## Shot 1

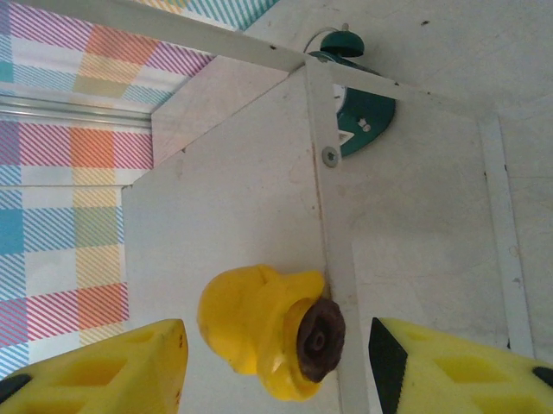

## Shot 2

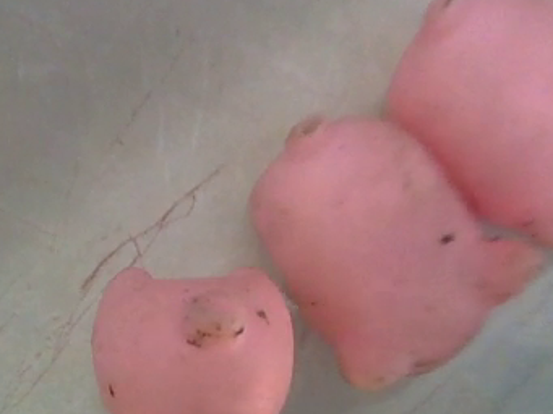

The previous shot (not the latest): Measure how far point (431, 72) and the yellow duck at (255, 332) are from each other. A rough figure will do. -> 24 cm.
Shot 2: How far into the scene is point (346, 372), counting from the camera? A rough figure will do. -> 10 cm.
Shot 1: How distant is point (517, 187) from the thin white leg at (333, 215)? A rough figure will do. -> 16 cm.
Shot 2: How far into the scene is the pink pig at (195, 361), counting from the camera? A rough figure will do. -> 7 cm.
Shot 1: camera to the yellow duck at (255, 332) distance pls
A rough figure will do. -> 11 cm.
